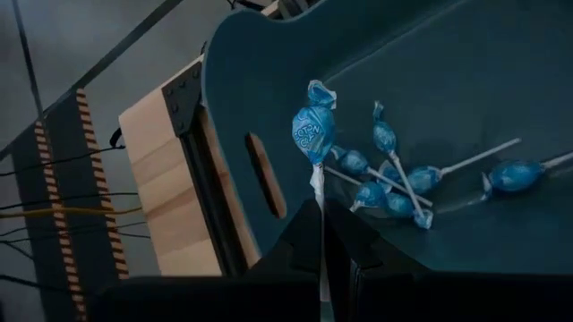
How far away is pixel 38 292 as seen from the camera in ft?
7.054

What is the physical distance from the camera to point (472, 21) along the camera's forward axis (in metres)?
0.211

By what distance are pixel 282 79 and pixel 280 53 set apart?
2.1cm

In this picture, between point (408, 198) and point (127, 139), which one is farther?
point (127, 139)

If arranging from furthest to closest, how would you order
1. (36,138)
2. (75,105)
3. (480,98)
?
(36,138) → (75,105) → (480,98)

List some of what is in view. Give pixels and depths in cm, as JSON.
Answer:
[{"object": "blue lollipop", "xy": [312, 132], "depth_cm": 11.6}]

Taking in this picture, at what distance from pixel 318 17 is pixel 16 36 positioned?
120.73 inches

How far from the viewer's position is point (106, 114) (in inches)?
69.52

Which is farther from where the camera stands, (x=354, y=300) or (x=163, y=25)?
(x=163, y=25)

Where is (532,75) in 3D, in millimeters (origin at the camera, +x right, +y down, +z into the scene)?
(167, -60, 196)

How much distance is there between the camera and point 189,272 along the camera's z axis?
0.335m

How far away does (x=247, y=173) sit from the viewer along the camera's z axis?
0.575ft

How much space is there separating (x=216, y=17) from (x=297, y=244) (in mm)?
1544

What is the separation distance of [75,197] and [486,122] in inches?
92.13

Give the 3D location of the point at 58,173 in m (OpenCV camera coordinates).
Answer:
(-1.611, 0.066, 2.009)

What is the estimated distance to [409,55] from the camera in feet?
0.752

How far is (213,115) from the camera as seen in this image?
0.560 ft

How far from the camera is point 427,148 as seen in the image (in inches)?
8.84
